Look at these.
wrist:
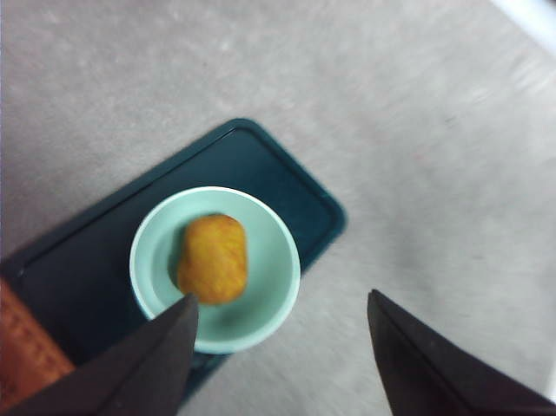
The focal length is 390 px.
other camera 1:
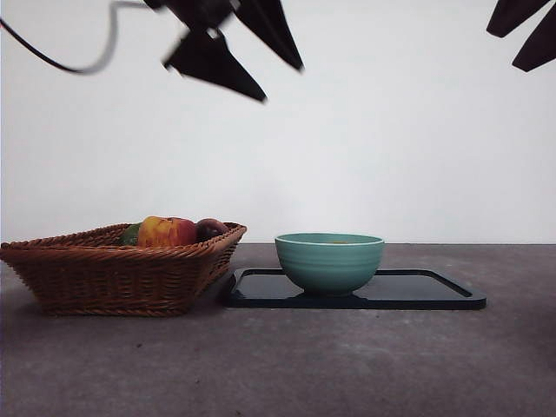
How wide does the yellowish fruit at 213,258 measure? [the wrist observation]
about 5.3 centimetres
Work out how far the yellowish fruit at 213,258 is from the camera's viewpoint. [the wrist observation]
about 30.1 centimetres
